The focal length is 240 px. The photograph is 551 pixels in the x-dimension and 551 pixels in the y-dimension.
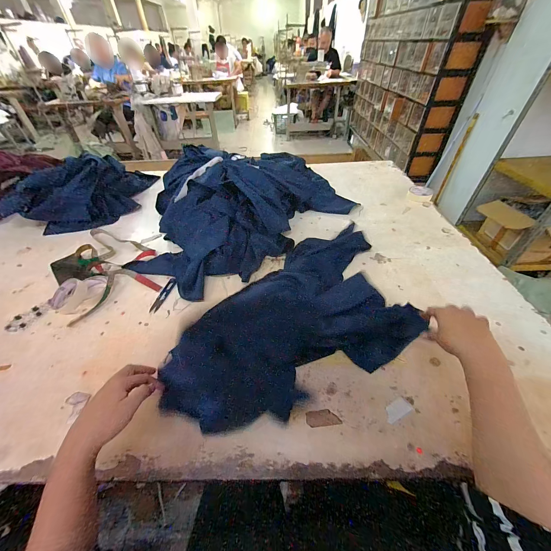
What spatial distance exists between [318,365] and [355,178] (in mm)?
875

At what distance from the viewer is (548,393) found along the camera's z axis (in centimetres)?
40.1

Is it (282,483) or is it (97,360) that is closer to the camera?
(282,483)

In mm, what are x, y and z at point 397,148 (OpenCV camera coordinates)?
(1081, -1127, 2139)

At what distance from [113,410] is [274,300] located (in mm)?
314

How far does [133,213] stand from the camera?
0.924 metres

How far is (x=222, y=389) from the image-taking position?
422 millimetres

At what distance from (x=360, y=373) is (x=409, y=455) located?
129mm

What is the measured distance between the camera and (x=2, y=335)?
53.3cm

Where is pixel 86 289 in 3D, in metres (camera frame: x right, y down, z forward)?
(-0.459, 0.033, 0.585)

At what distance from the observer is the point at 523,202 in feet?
4.260

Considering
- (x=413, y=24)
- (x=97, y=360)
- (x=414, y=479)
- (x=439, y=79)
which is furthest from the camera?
(x=413, y=24)

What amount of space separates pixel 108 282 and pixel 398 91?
2.658 meters

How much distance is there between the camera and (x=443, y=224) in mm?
770

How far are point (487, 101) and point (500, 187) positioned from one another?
0.575m

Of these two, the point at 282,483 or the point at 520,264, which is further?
the point at 520,264

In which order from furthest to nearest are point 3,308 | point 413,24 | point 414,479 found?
point 413,24 → point 3,308 → point 414,479

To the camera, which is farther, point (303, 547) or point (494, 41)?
point (494, 41)

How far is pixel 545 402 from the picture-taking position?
39.7cm

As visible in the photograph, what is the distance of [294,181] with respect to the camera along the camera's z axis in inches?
35.55

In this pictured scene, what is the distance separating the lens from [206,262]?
0.641m

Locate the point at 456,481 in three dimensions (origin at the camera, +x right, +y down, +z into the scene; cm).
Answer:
(23.7, 27.0, 31.5)

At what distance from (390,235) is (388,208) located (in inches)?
7.04
